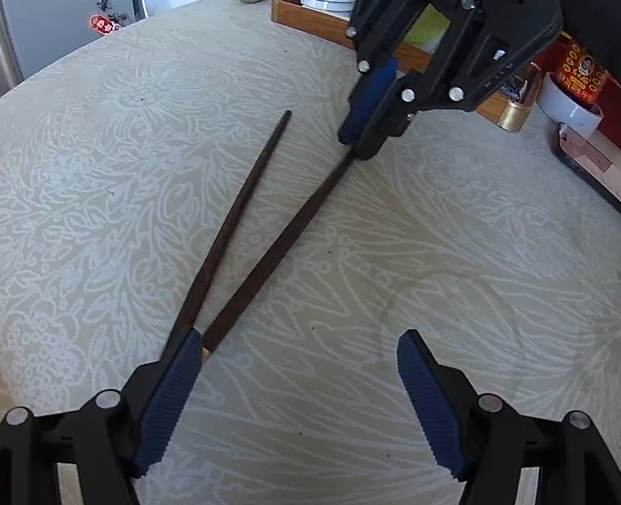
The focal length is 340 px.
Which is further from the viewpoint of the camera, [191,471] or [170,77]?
[170,77]

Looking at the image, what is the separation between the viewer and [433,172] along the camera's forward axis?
0.660 ft

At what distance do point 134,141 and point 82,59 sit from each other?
0.203 metres

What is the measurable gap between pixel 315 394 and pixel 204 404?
43 mm

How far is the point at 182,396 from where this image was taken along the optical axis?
9.1 cm

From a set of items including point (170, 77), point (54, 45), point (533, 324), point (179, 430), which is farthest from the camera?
point (54, 45)

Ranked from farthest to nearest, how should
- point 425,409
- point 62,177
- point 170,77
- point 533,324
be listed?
point 170,77 → point 62,177 → point 533,324 → point 425,409

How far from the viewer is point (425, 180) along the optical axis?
19.6 cm

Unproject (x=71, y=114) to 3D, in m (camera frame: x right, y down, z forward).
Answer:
(-0.191, -0.110, 0.207)

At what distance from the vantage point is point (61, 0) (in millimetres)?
458

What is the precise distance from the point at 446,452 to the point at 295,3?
43.6 cm

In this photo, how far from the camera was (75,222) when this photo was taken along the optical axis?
0.507ft

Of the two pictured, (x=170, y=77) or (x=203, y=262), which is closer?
(x=203, y=262)

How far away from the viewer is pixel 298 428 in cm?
11.7

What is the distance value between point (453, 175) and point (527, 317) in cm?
10.1

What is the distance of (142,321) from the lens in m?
0.132

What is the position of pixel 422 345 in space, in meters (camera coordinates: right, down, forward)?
(0.035, 0.029, 0.101)

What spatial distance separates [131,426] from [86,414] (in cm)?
1.2

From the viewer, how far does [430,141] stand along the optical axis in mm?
219

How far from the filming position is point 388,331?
142mm

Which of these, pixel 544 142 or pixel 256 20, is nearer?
pixel 544 142

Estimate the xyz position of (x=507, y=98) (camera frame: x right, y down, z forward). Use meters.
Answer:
(0.166, -0.126, 0.229)

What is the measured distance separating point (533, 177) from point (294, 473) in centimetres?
24.8
